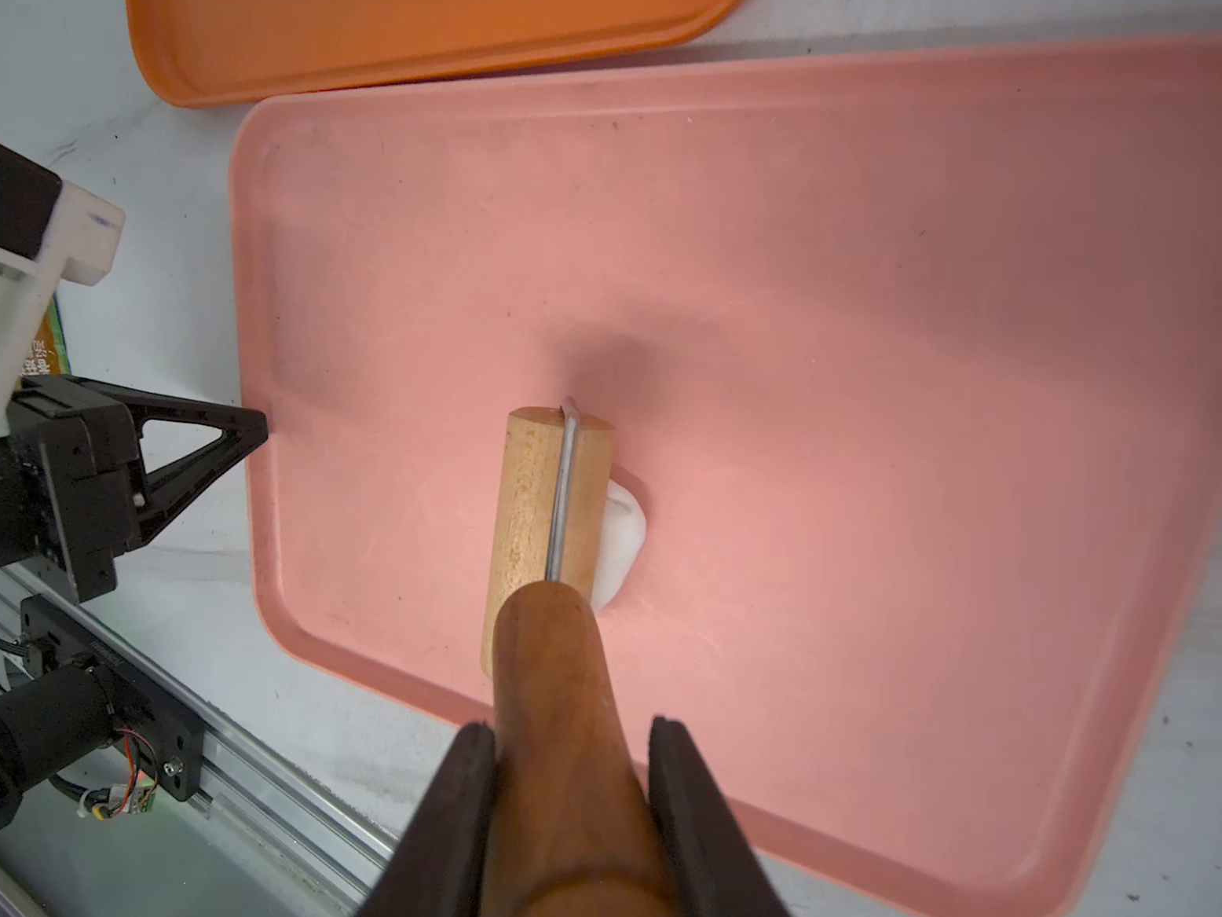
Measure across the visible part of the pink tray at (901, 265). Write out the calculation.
True size ≈ 28.9 cm
Opposite edges: (783, 60), (828, 878)
Apparent size = sqrt((828 - 783)^2 + (878 - 60)^2) = 819 px
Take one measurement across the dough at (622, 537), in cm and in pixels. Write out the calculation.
True size ≈ 4.0 cm
Opposite edges: (613, 598), (629, 492)
Apparent size = sqrt((629 - 613)^2 + (598 - 492)^2) = 107 px
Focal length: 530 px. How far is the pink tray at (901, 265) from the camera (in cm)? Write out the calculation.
Distance = focal length * true size / apparent size = 530 * 28.9 / 819 = 18.7 cm
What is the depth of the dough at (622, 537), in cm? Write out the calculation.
Distance = focal length * true size / apparent size = 530 * 4.0 / 107 = 19.8 cm
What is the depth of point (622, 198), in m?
0.20
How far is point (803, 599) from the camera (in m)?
0.20
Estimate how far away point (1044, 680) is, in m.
0.18
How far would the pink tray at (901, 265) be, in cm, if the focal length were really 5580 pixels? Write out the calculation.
Distance = focal length * true size / apparent size = 5580 * 28.9 / 819 = 196.9 cm
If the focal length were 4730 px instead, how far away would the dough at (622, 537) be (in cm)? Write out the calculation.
Distance = focal length * true size / apparent size = 4730 * 4.0 / 107 = 176.8 cm
